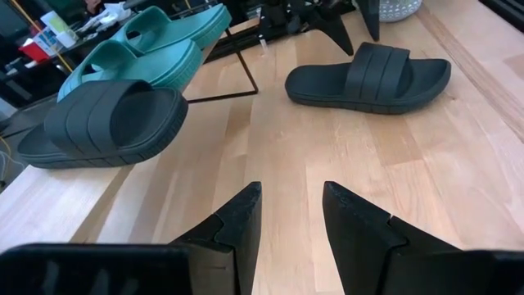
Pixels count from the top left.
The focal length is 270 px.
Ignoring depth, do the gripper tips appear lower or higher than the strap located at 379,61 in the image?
lower
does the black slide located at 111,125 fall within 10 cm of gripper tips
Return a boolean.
false
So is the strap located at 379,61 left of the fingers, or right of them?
right
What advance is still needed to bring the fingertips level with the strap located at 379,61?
28.3 cm
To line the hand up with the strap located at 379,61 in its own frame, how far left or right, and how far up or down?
right by 14.6 cm; up by 4.7 cm
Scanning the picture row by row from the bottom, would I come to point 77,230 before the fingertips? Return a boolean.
true
